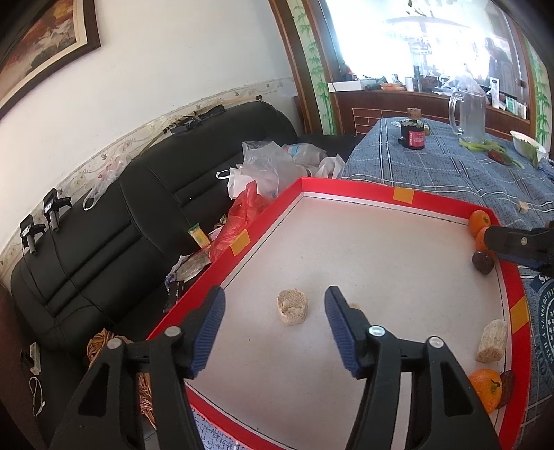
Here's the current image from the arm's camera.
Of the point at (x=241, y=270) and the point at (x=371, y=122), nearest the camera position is the point at (x=241, y=270).
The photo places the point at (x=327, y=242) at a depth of 20.2 centimetres.
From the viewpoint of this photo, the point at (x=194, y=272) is 71.3 centimetres away.
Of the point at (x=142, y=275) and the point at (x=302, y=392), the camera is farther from the point at (x=142, y=275).
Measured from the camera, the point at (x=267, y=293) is 16.8 centimetres away.
